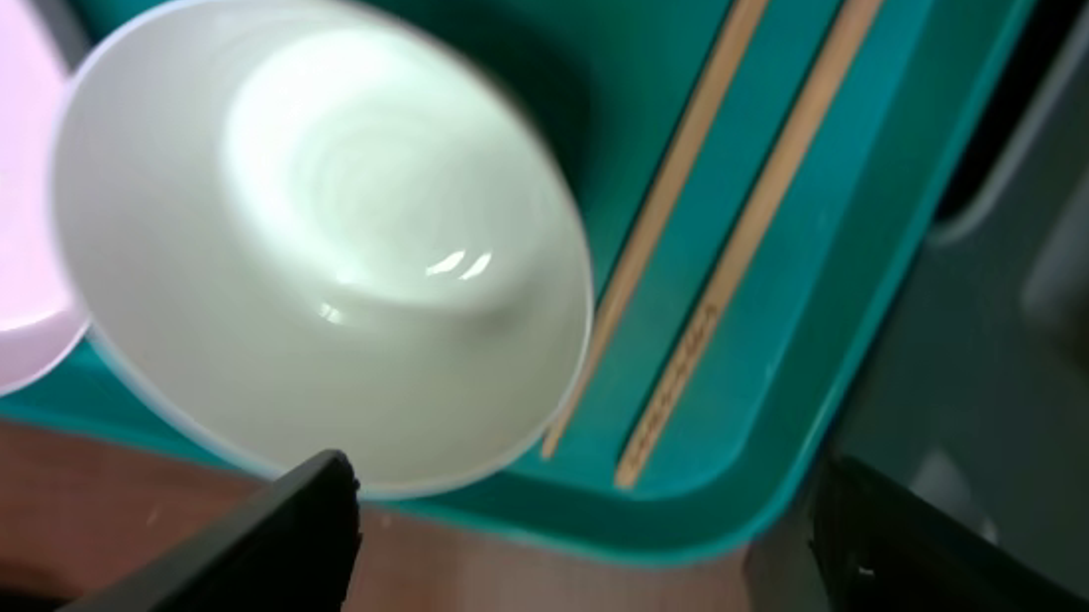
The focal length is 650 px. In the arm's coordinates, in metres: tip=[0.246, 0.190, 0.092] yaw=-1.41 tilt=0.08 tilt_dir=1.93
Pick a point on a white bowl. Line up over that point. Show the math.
White bowl: at (319, 224)
Going straight down, the gripper lands at: (613, 234)
Error right in the image ≈ -0.082 m
Error up in the image ≈ 0.003 m
Image right, in the arm's axes = (cos(yaw), sin(yaw)) = (cos(-1.41), sin(-1.41)) = (0.160, -0.987)
Image up, in the arm's axes = (-sin(yaw), cos(yaw)) = (0.987, 0.160)
Move = error right × image right + error up × image up = -0.082 × (0.160, -0.987) + 0.003 × (0.987, 0.160) = (-0.010, 0.081) m
New position = tip + move = (0.246, 0.190) + (-0.010, 0.081) = (0.236, 0.271) m
Length of the move = √((-0.010)² + 0.081²) = 0.082 m
Lined up to begin with (within 0.02 m)? 0.082 ≥ 0.02, so no
